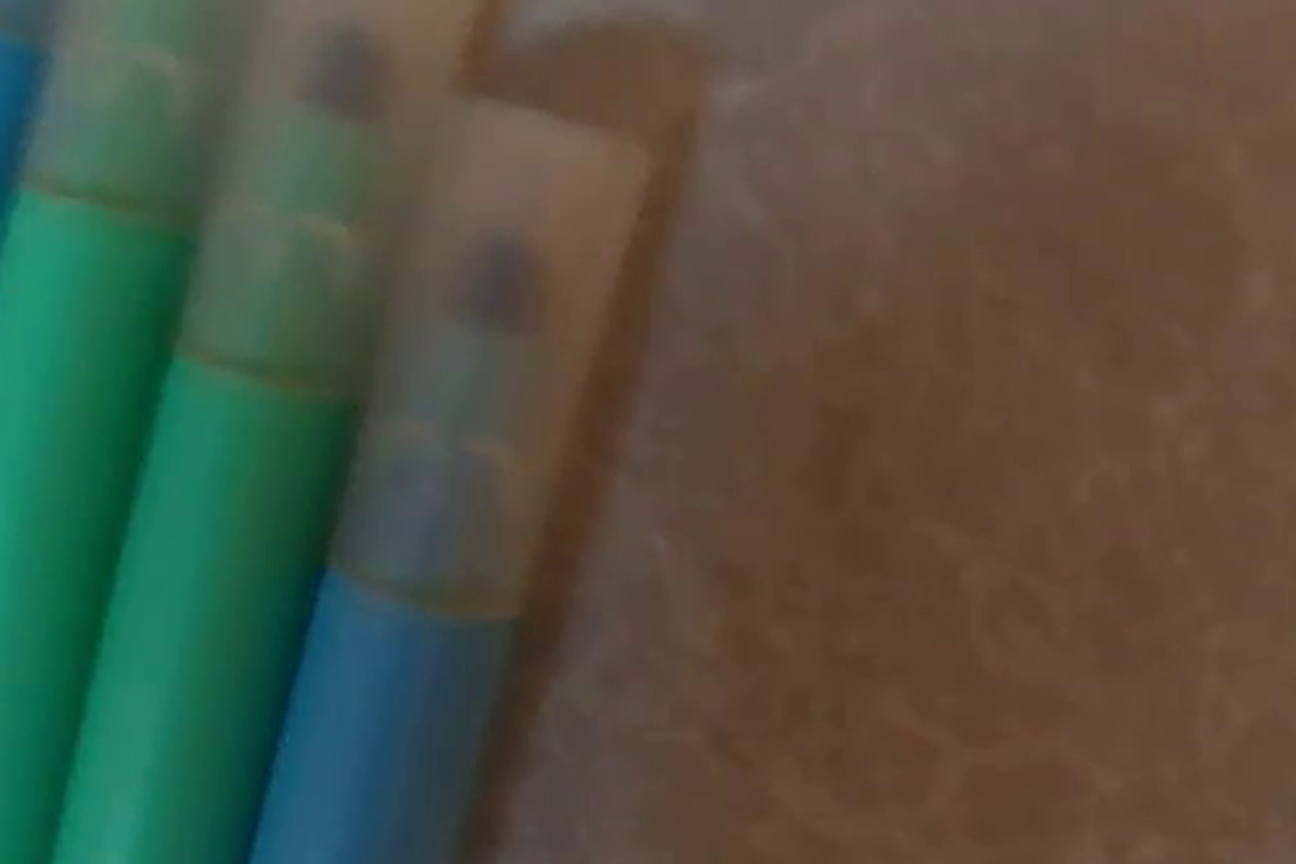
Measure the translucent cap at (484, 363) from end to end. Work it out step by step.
True span: about 3.8 cm
Edges: (416, 605), (554, 119)
Span in pixels = sqrt((554 - 416)^2 + (605 - 119)^2) = 505 px
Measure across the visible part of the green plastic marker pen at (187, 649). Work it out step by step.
True span: about 1.4 cm
Edges: (102, 627), (291, 677)
Span in pixels = sqrt((291 - 102)^2 + (677 - 627)^2) = 196 px
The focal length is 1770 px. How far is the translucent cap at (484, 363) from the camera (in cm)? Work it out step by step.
Depth = focal length * true span / span in pixels = 1770 * 3.8 / 505 = 13.3 cm
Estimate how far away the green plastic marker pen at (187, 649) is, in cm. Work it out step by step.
Depth = focal length * true span / span in pixels = 1770 * 1.4 / 196 = 12.6 cm
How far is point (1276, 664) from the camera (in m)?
0.127
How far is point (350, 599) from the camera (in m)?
0.125
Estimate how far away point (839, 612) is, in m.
0.132
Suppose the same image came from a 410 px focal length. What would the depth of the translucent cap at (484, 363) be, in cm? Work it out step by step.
Depth = focal length * true span / span in pixels = 410 * 3.8 / 505 = 3.1 cm
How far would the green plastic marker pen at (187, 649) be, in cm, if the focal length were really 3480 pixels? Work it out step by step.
Depth = focal length * true span / span in pixels = 3480 * 1.4 / 196 = 24.9 cm
